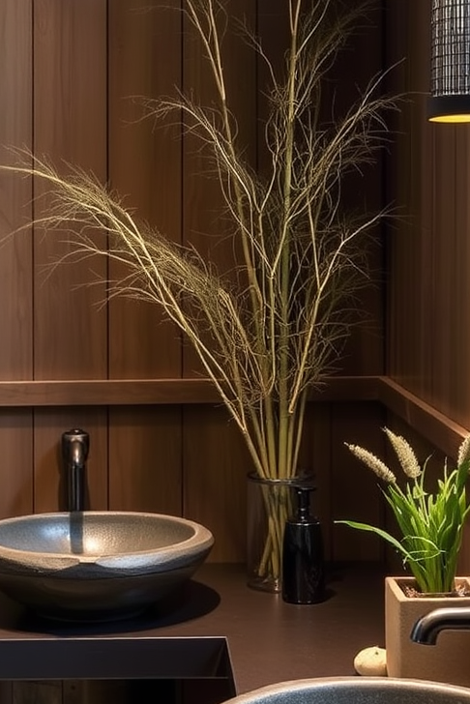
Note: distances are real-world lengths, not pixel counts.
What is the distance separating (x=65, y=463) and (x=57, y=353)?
25cm

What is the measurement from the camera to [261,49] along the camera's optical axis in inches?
101

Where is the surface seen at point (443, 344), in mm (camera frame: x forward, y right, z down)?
(2087, 327, -12)

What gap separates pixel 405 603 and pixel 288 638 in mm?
546

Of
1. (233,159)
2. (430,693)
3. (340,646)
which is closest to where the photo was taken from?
(430,693)

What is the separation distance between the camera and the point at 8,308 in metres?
2.59

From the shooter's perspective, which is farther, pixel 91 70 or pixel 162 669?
pixel 91 70

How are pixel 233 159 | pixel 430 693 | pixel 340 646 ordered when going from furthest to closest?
1. pixel 233 159
2. pixel 340 646
3. pixel 430 693

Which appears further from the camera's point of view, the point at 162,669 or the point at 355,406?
the point at 355,406

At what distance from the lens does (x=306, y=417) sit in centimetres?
266

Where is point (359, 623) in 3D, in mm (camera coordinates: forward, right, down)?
(2117, 197, 431)

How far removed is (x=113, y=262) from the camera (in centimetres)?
261

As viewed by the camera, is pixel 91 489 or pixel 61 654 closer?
pixel 61 654

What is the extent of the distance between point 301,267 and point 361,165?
1.04ft

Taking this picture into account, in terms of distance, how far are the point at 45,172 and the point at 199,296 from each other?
47 centimetres

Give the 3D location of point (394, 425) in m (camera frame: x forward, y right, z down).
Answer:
(2.54, 0.30, 0.14)

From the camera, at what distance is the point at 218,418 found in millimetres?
2634

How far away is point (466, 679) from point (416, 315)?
3.06ft

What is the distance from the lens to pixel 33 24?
257 centimetres

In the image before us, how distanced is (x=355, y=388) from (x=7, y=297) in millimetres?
713

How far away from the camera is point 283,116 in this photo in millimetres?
2542

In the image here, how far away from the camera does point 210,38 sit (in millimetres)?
2593

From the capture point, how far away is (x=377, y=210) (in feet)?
8.54
